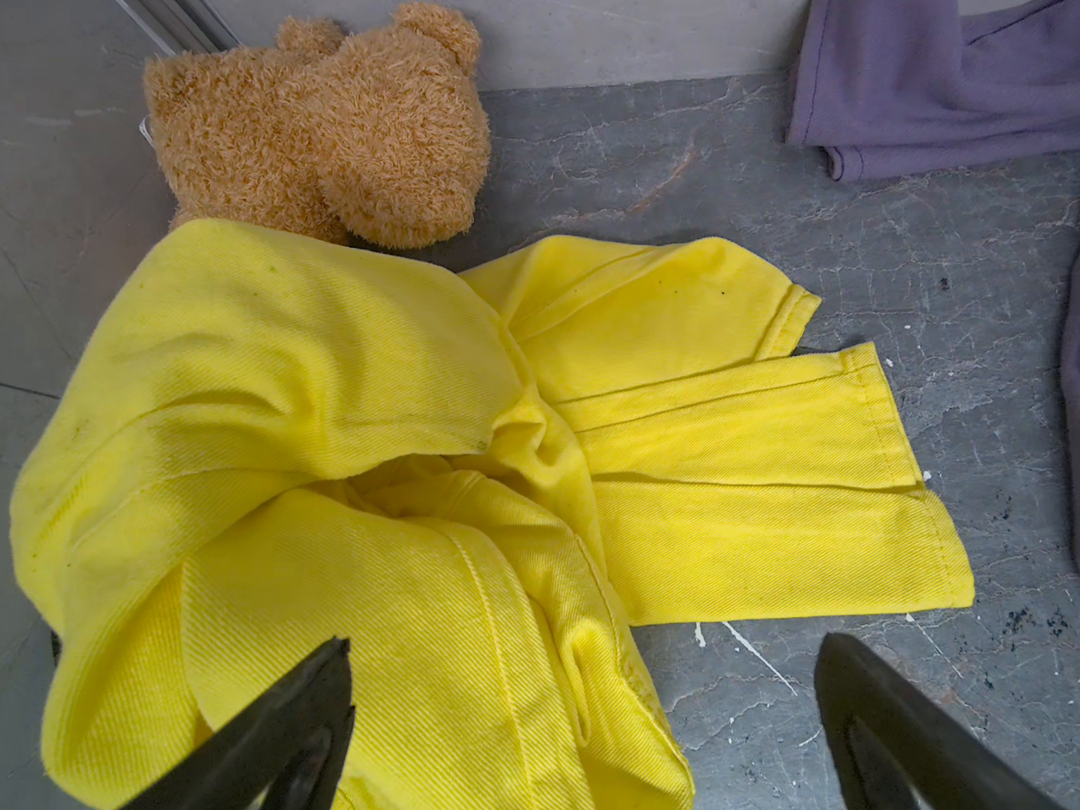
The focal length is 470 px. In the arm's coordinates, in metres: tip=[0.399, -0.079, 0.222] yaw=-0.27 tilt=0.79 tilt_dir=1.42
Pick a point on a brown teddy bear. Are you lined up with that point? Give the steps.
Brown teddy bear: at (323, 125)
Where the gripper would land, going straight down: (623, 610)
Gap right in the image: about -0.172 m
Gap up in the image: about 0.257 m
Image right, in the arm's axes = (cos(yaw), sin(yaw)) = (cos(-0.27), sin(-0.27)) = (0.964, -0.267)
Image up, in the arm's axes = (-sin(yaw), cos(yaw)) = (0.267, 0.964)
Move = gap right * image right + gap up * image up = -0.172 * (0.964, -0.267) + 0.257 * (0.267, 0.964) = (-0.097, 0.294) m
Goal = tip + move = (0.399, -0.079) + (-0.097, 0.294) = (0.302, 0.215) m
Distance to move = sqrt((-0.097)^2 + 0.294^2) = 0.310 m
Lined up (within 0.02 m)? 0.310 >= 0.02, so no
